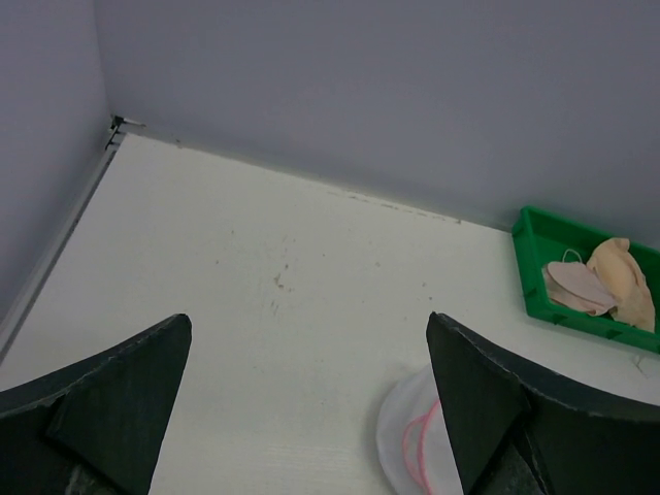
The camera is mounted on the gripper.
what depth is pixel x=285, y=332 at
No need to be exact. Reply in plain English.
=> From where the picture was taken, pixel x=285, y=332 is about 58 centimeters away.
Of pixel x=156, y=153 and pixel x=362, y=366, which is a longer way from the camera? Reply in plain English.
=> When pixel x=156, y=153 and pixel x=362, y=366 are compared by camera distance, the farther is pixel x=156, y=153.
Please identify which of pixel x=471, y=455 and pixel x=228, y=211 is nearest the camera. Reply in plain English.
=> Of pixel x=228, y=211 and pixel x=471, y=455, the one nearer the lens is pixel x=471, y=455.
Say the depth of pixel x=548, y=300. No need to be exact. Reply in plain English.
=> In this image, the depth of pixel x=548, y=300 is roughly 70 centimeters.
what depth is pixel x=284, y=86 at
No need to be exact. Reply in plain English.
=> Measured from the camera, pixel x=284, y=86 is 66 centimeters away.
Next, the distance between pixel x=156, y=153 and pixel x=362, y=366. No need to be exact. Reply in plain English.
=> Measured in 3D, the distance from pixel x=156, y=153 to pixel x=362, y=366 is 50 centimeters.
